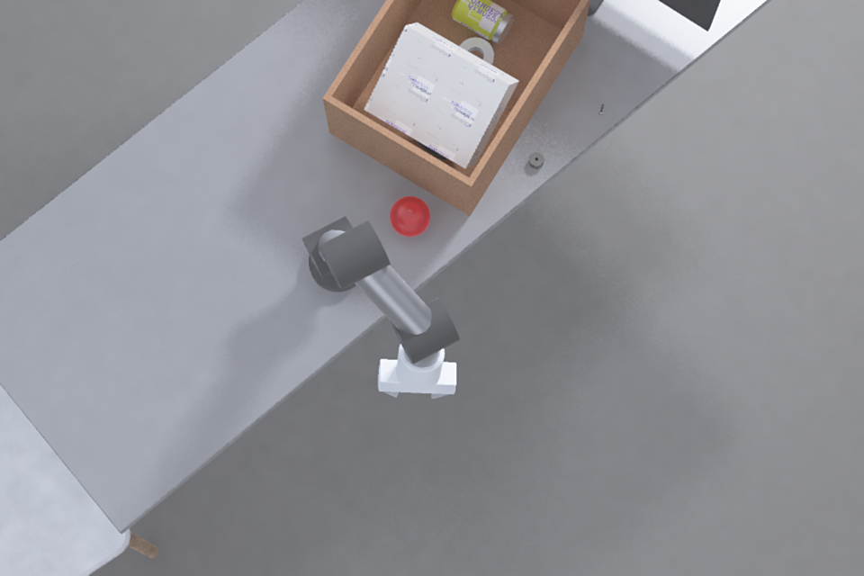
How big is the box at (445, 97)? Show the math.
True size ≈ 22.0 cm
Opposite edges: (386, 64), (495, 126)
Size in pixels = √((495 − 386)² + (126 − 64)²) = 125 px
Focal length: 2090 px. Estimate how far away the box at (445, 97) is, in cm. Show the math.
Depth = focal length × true size / size in pixels = 2090 × 22.0 / 125 = 367.8 cm
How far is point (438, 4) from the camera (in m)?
3.867
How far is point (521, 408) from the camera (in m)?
4.601
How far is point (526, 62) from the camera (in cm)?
384.3
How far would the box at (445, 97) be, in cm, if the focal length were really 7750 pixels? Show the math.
Depth = focal length × true size / size in pixels = 7750 × 22.0 / 125 = 1364.0 cm
